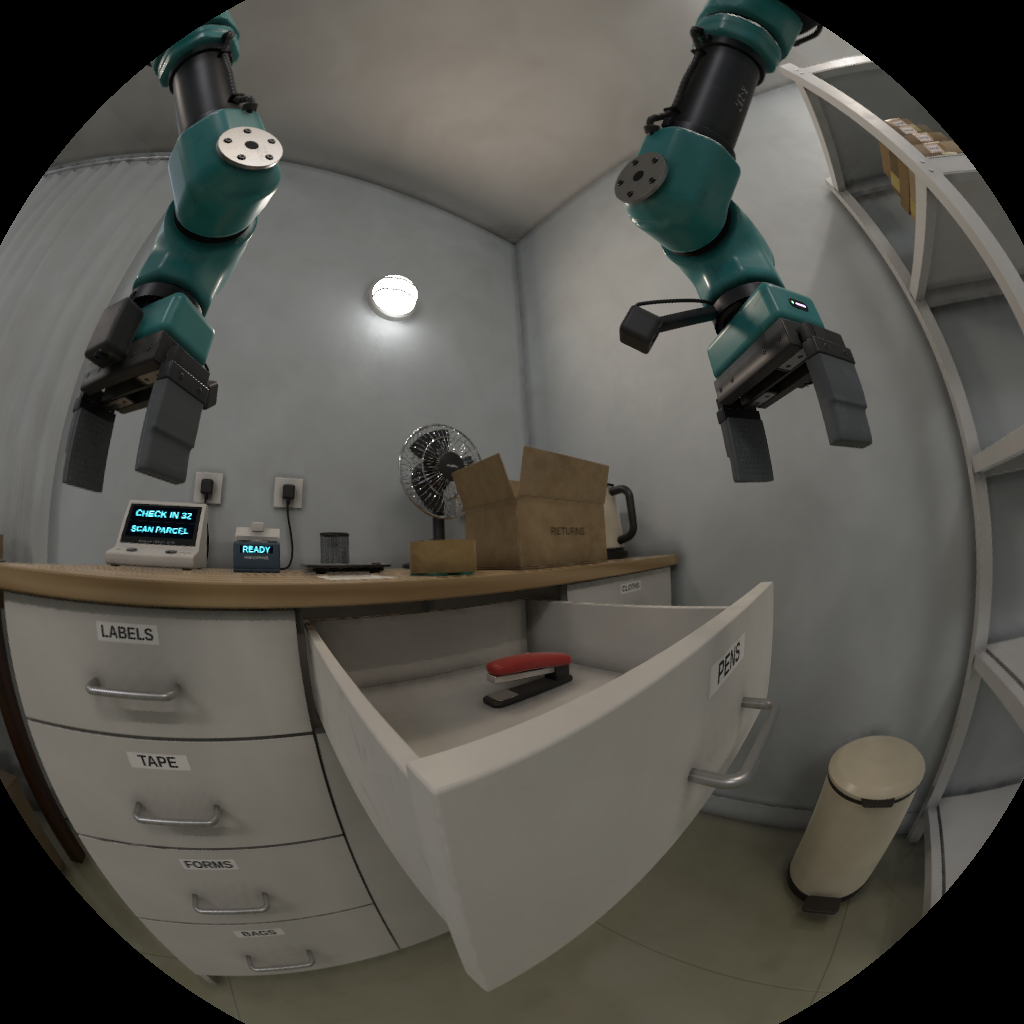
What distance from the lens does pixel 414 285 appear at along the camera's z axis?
1.055 metres

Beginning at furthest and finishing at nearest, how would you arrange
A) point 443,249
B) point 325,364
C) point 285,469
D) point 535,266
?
point 535,266
point 443,249
point 325,364
point 285,469

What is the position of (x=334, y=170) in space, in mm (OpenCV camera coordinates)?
(-825, -1587, 897)

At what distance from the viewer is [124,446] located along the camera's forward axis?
499mm

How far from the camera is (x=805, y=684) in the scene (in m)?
0.573

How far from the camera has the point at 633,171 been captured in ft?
0.493

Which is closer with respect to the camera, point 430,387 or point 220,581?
point 220,581

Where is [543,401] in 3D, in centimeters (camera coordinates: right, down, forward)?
(12.9, -45.4, 137.8)

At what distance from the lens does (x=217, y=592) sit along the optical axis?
0.267 m

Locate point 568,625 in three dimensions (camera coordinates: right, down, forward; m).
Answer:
(0.098, 0.197, 0.576)

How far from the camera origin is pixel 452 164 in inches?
39.83

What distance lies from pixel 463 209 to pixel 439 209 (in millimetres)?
124

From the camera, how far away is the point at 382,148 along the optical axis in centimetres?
84.9

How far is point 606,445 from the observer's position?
1.130 metres

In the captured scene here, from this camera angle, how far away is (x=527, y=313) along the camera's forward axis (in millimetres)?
1482

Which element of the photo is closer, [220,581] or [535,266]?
[220,581]

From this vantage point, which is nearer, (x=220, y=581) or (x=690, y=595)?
(x=220, y=581)

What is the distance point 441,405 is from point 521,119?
135.8cm

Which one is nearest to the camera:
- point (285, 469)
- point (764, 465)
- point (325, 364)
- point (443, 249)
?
point (764, 465)

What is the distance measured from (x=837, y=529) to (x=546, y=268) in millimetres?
1582

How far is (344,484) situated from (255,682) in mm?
734

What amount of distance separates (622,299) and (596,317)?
0.130m

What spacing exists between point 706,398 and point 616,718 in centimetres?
98.7
